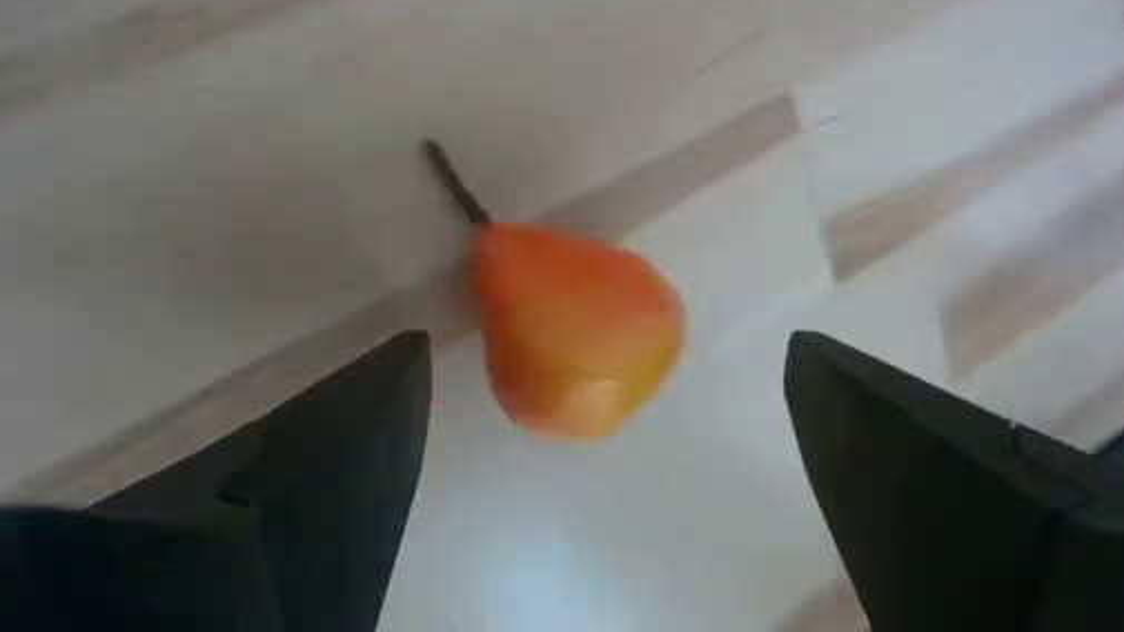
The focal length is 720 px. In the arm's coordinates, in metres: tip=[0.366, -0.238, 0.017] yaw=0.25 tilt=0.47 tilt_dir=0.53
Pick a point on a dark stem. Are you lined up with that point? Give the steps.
Dark stem: pixel (435, 154)
Going straight down, the gripper lands at: (623, 364)
Error right in the picture ≈ -0.023 m
Error up in the picture ≈ 0.031 m
Picture right, in the arm's axes = (cos(yaw), sin(yaw)) = (cos(0.25), sin(0.25)) = (0.969, 0.247)
Picture up, in the arm's axes = (-sin(yaw), cos(yaw)) = (-0.247, 0.969)
Move = error right × picture right + error up × picture up = -0.023 × (0.969, 0.247) + 0.031 × (-0.247, 0.969) = (-0.030, 0.024) m
Target = tip + move = (0.366, -0.238) + (-0.030, 0.024) = (0.336, -0.214) m
Distance to move = √((-0.030)² + 0.024²) = 0.038 m
Lined up (within 0.02 m)? 0.038 ≥ 0.02, so no
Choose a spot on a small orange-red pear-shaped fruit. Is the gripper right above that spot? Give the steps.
Small orange-red pear-shaped fruit: pixel (579, 305)
Going straight down, the gripper lands at: (623, 364)
Error right in the picture ≈ -0.009 m
Error up in the picture ≈ 0.012 m
Picture right, in the arm's axes = (cos(yaw), sin(yaw)) = (cos(0.25), sin(0.25)) = (0.969, 0.247)
Picture up, in the arm's axes = (-sin(yaw), cos(yaw)) = (-0.247, 0.969)
Move = error right × picture right + error up × picture up = -0.009 × (0.969, 0.247) + 0.012 × (-0.247, 0.969) = (-0.012, 0.009) m
Target = tip + move = (0.366, -0.238) + (-0.012, 0.009) = (0.354, -0.229) m
Distance to move = √((-0.012)² + 0.009²) = 0.015 m
Lined up (within 0.02 m)? 0.015 < 0.02, so yes
